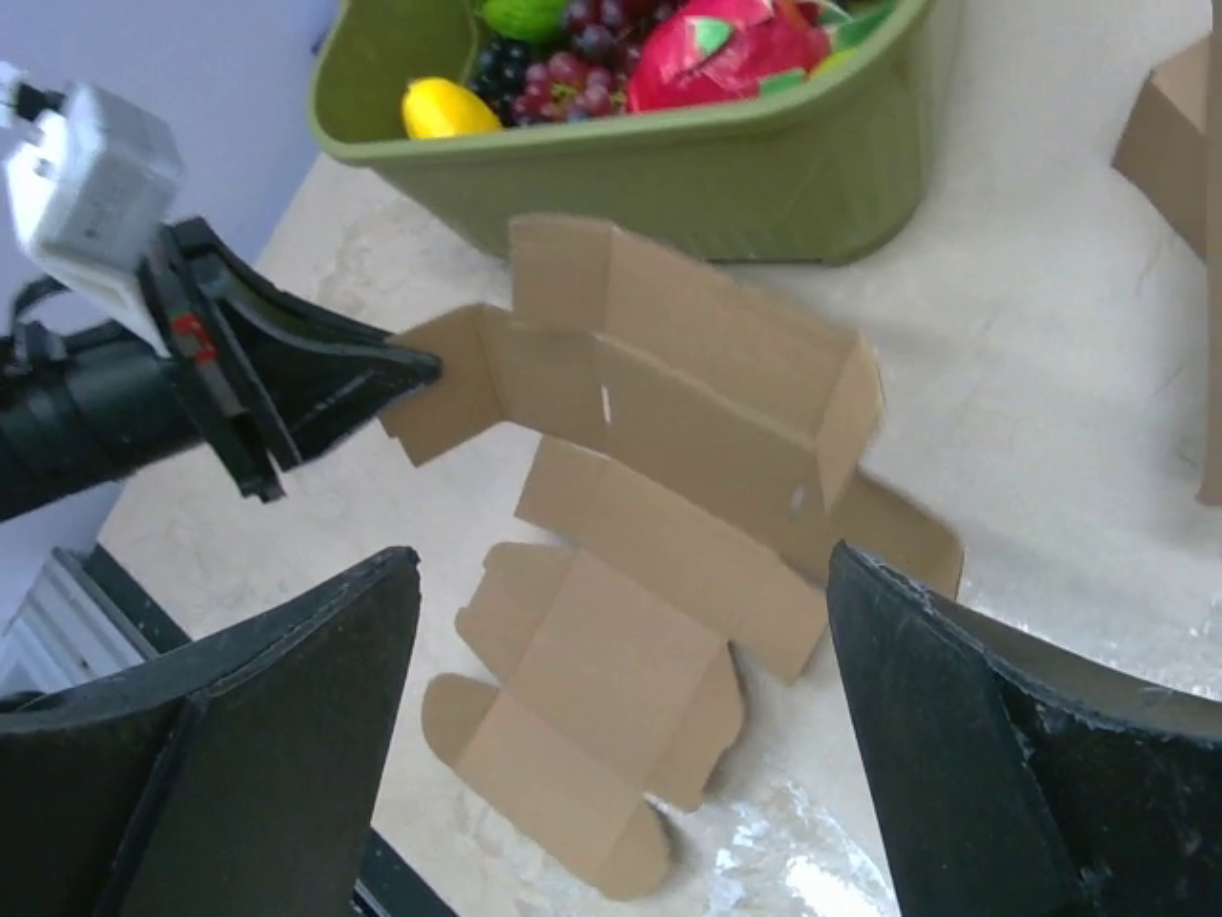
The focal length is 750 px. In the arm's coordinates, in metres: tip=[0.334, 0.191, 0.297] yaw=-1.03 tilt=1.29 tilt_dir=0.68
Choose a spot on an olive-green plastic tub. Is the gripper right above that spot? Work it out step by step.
Olive-green plastic tub: pixel (808, 172)
Where the gripper would land: (861, 688)
Offset right in the picture ≈ 0.020 m (measured parallel to the ground, though from here the point appears left of the landing spot)
Offset up in the picture ≈ 0.230 m
Picture right, in the arm's axes = (cos(yaw), sin(yaw)) = (cos(-1.03), sin(-1.03)) = (0.515, -0.857)
Picture up, in the arm's axes = (-sin(yaw), cos(yaw)) = (0.857, 0.515)
Move = offset right × picture right + offset up × picture up = 0.020 × (0.515, -0.857) + 0.230 × (0.857, 0.515) = (0.207, 0.101) m
Target = tip + move = (0.334, 0.191) + (0.207, 0.101) = (0.541, 0.292) m
Distance to move = √(0.207² + 0.101²) = 0.230 m
Lined up (within 0.02 m)? 0.230 ≥ 0.02, so no
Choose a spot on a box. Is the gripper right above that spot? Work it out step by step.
Box: pixel (707, 411)
Where the gripper would land: (861, 688)
Offset right in the picture ≈ -0.033 m
Offset up in the picture ≈ 0.108 m
Picture right, in the arm's axes = (cos(yaw), sin(yaw)) = (cos(-1.03), sin(-1.03)) = (0.515, -0.857)
Picture up, in the arm's axes = (-sin(yaw), cos(yaw)) = (0.857, 0.515)
Move = offset right × picture right + offset up × picture up = -0.033 × (0.515, -0.857) + 0.108 × (0.857, 0.515) = (0.076, 0.084) m
Target = tip + move = (0.334, 0.191) + (0.076, 0.084) = (0.410, 0.275) m
Distance to move = √(0.076² + 0.084²) = 0.113 m
Lined up (within 0.02 m)? 0.113 ≥ 0.02, so no
